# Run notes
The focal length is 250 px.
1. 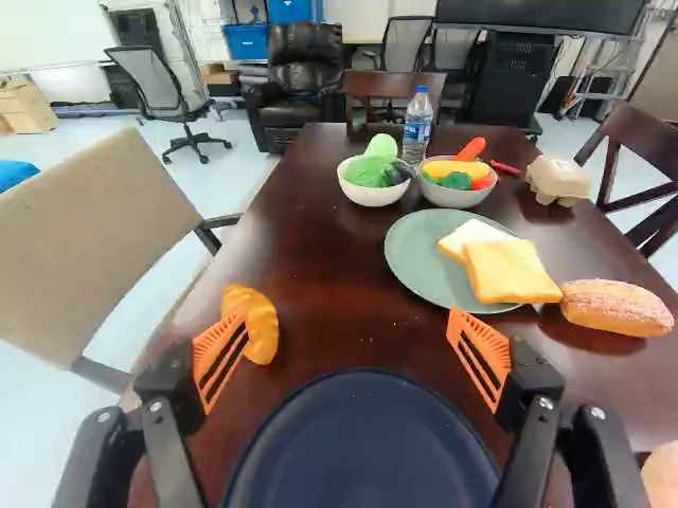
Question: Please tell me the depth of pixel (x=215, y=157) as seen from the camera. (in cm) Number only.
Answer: 246.3

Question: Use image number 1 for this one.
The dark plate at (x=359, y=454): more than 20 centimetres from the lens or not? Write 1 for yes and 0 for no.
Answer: 1

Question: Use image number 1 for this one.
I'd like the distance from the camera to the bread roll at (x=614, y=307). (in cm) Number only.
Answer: 31.8

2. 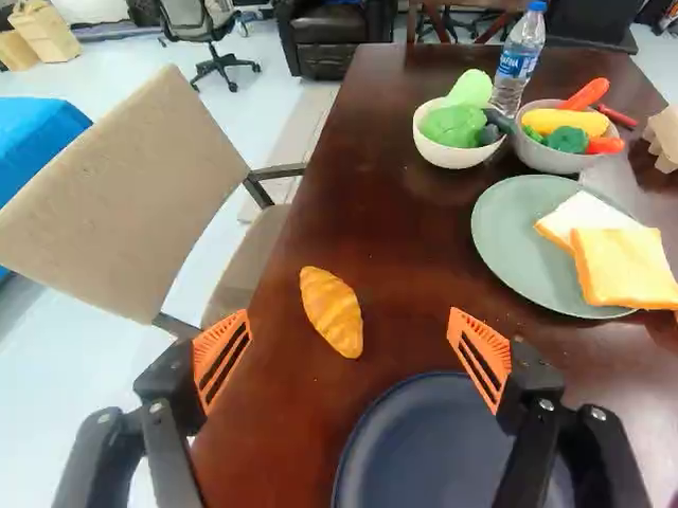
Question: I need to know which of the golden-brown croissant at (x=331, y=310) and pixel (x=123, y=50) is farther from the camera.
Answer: pixel (x=123, y=50)

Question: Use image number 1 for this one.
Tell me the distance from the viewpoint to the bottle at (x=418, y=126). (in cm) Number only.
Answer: 58.1

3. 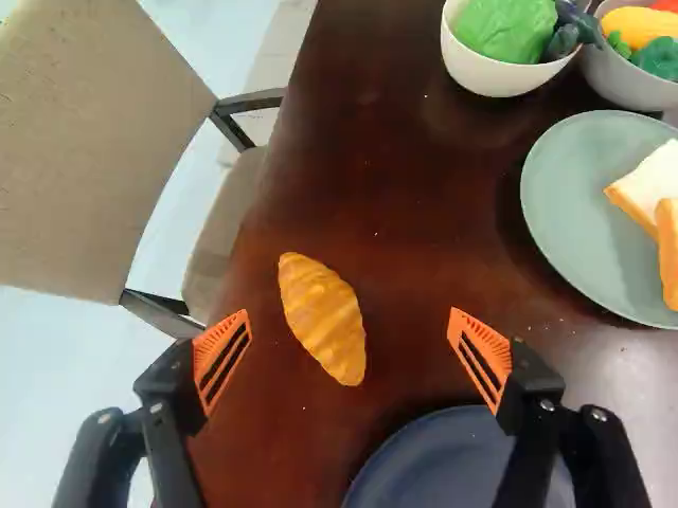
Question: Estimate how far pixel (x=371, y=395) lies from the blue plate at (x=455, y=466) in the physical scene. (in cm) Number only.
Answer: 8.7

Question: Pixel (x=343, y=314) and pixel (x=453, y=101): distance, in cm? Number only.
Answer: 31.9

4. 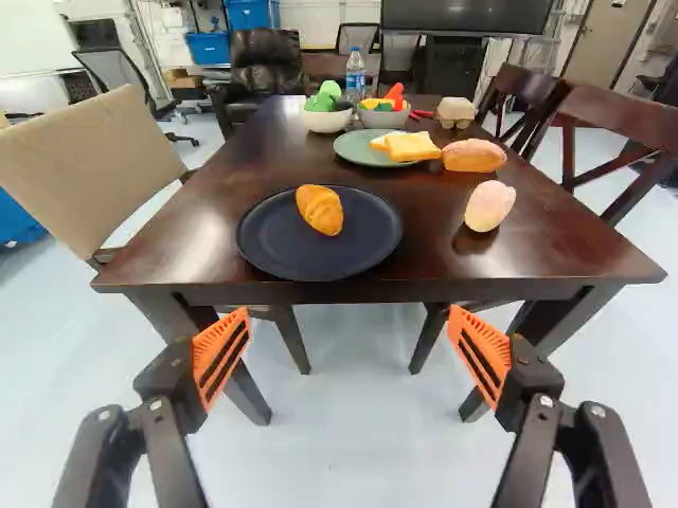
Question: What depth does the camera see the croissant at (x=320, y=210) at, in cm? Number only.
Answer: 36.9

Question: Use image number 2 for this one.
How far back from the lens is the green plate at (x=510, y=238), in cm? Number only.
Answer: 38.6

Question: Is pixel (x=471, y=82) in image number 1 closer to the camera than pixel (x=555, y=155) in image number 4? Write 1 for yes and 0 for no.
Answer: 0

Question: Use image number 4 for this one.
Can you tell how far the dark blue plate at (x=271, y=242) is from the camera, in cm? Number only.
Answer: 36.8

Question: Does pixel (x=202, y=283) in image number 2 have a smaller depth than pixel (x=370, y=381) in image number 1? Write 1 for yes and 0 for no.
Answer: 0

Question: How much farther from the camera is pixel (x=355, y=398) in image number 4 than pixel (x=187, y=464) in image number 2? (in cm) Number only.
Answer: 80.3

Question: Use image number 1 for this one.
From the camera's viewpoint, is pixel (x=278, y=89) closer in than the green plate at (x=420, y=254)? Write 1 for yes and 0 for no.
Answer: 0

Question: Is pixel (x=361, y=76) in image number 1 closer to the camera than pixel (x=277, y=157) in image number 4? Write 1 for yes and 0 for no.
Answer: 0

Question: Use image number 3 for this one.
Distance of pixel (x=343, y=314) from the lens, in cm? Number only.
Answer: 22.5

